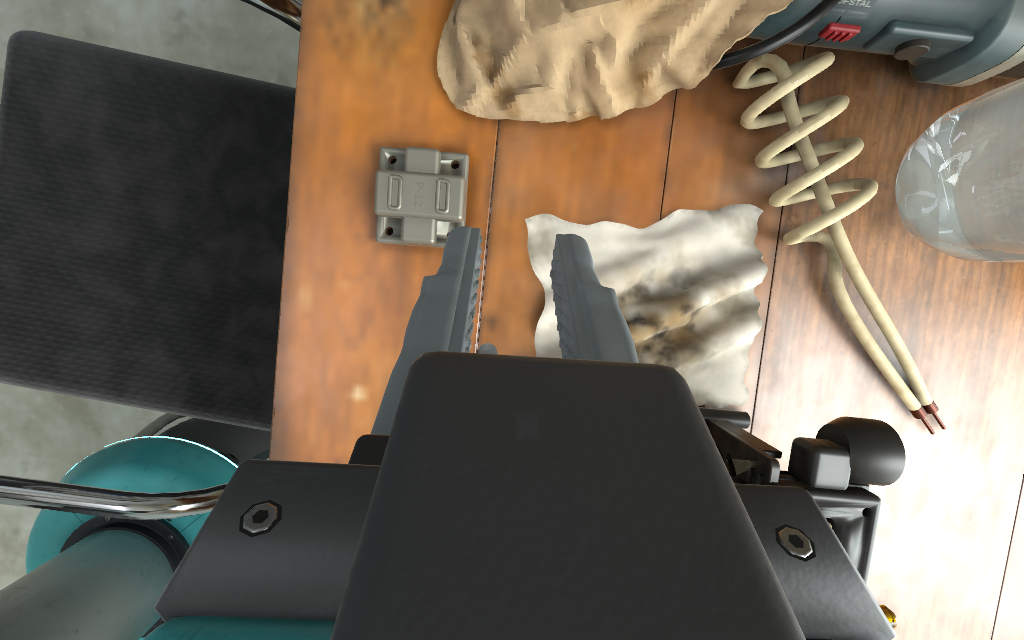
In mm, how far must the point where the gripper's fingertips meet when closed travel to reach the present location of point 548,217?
132

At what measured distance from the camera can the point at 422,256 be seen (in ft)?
0.953

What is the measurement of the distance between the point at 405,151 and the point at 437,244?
57 mm

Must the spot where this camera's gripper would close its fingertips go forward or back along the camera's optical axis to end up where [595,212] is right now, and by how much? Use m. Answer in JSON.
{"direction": "forward", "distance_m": 0.126}

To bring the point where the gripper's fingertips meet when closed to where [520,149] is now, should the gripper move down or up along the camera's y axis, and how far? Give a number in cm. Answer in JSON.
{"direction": "up", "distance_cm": 8.2}

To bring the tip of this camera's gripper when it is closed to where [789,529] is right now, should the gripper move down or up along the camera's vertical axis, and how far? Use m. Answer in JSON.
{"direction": "down", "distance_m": 0.052}

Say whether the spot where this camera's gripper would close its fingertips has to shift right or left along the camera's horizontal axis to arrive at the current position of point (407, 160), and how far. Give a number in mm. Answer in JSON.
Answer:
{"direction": "left", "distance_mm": 63}

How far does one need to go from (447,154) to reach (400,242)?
6.1cm

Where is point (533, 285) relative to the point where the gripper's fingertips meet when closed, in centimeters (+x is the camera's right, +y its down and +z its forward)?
(1.2, 0.3, 12.8)

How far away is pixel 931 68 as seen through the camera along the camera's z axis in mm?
270

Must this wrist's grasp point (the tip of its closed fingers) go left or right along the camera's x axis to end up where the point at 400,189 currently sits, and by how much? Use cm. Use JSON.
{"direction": "left", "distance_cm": 6.7}

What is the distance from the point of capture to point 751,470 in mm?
237

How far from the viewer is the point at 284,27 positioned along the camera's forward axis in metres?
0.989

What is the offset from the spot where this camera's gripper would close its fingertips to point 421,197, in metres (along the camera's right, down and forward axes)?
(-0.055, -0.047, 0.102)

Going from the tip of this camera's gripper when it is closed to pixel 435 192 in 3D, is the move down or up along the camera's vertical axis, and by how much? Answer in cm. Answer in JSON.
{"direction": "up", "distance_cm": 5.0}

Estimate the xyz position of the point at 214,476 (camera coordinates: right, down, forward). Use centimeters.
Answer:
(-45.1, 23.7, 69.2)

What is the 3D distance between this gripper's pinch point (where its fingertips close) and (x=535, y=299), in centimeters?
13.0

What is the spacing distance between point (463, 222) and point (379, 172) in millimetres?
56

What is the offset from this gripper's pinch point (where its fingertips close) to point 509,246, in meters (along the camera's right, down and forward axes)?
(-0.003, -0.022, 0.125)

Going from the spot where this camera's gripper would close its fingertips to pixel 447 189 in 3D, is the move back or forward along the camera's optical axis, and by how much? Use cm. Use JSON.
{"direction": "forward", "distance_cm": 10.1}
